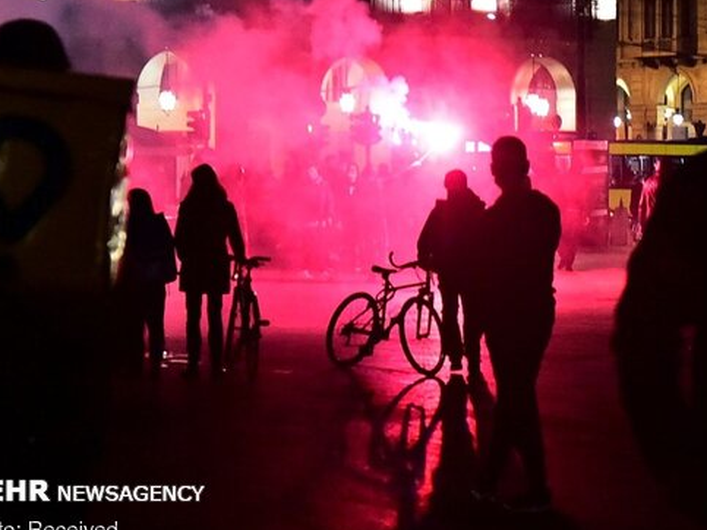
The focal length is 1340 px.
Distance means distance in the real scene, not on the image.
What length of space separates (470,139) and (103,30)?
10.1m

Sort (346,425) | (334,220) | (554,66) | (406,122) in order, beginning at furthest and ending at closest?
(554,66) > (406,122) > (334,220) > (346,425)

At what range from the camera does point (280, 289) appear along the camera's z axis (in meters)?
22.3

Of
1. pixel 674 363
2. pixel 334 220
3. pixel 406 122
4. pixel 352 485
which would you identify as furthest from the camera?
pixel 406 122

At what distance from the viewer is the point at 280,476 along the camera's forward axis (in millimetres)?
8187

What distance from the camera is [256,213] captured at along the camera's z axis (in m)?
27.1

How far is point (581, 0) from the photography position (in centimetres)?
4286

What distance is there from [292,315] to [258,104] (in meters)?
18.4

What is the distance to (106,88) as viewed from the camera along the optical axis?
129 inches

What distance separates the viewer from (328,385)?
476 inches

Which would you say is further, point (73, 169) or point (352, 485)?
point (352, 485)

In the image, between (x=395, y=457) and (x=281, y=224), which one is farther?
(x=281, y=224)

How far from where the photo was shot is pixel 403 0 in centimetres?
4236

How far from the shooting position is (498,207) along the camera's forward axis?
24.6ft

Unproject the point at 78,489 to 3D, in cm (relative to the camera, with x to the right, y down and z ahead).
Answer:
(-69, 57, 338)

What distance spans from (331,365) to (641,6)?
5666cm

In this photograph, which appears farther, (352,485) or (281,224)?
(281,224)

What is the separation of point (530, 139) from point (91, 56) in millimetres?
11419

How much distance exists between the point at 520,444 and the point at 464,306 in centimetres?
489

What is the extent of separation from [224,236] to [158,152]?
19.4 metres

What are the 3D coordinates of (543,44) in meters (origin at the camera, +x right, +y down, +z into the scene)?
(6.12, -7.09, 42.83)

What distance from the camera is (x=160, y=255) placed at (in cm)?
1204

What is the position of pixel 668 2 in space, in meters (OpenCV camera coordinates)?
(15.48, -12.93, 65.33)
